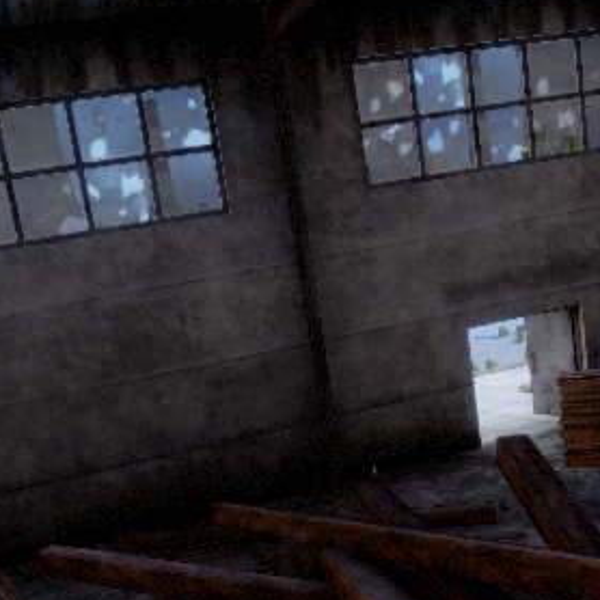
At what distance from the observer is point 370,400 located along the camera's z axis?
1236cm

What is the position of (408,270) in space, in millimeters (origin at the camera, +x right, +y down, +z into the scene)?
(1766, -407, 12770)

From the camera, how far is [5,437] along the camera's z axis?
9.75 metres

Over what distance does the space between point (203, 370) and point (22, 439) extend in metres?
3.11

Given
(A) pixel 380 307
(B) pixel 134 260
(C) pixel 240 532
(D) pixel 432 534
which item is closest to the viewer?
(D) pixel 432 534

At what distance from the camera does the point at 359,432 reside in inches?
482

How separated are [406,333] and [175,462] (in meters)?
4.63

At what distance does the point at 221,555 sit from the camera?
9041mm

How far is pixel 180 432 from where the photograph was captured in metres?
10.9

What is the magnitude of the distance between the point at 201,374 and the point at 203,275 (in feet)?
5.22

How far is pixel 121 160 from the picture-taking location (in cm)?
1085

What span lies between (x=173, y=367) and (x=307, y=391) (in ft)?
7.79

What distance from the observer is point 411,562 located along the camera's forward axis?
5.02 m

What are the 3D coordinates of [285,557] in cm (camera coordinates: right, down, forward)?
(-12, 251, 654)

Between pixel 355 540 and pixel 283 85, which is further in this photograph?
pixel 283 85

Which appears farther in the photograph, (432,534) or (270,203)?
(270,203)

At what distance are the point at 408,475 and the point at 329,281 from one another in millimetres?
3553

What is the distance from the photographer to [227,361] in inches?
446

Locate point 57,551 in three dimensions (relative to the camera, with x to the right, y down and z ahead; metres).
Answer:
(-2.31, 2.41, 6.08)

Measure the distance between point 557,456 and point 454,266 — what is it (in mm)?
3620

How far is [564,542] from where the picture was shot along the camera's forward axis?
14.9 feet

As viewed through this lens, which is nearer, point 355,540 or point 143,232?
point 355,540

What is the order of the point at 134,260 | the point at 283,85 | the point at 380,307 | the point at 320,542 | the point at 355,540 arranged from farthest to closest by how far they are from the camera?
the point at 380,307 > the point at 283,85 > the point at 134,260 > the point at 320,542 > the point at 355,540
